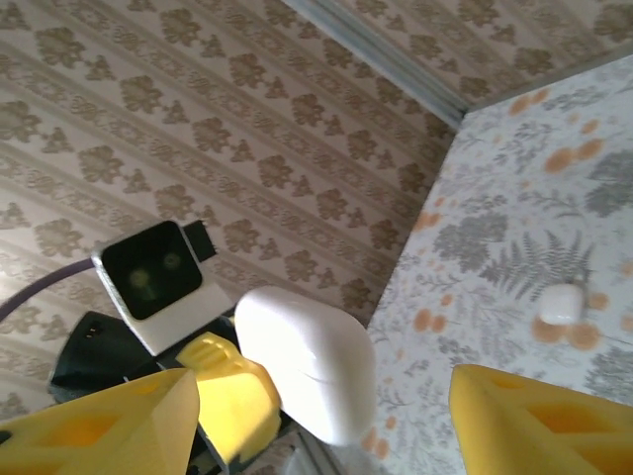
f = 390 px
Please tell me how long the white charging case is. Physically, the white charging case is about 2.1in in length.
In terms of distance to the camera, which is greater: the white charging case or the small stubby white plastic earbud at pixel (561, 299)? Of the white charging case and the small stubby white plastic earbud at pixel (561, 299), the one sitting further away is the small stubby white plastic earbud.
